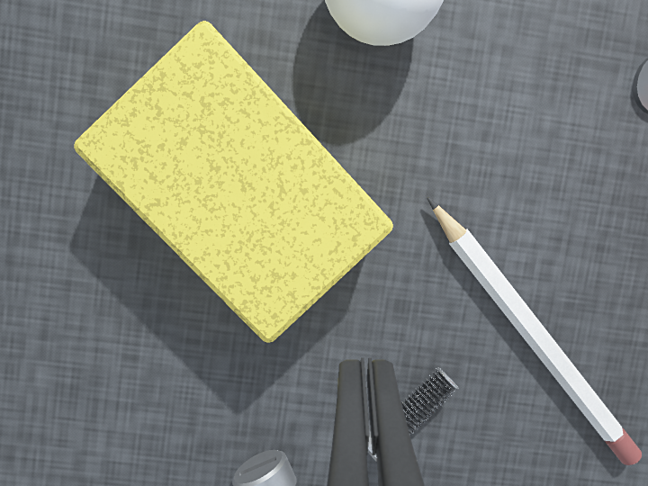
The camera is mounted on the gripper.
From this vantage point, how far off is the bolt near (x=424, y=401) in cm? 21.2 cm
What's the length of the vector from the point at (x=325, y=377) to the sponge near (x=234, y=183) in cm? 9.2 cm
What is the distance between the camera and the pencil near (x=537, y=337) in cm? 21.7 cm
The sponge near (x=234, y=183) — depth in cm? 17.8 cm
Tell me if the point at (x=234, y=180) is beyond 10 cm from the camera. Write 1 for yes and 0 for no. 1
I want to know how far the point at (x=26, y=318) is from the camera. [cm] 21.2 cm
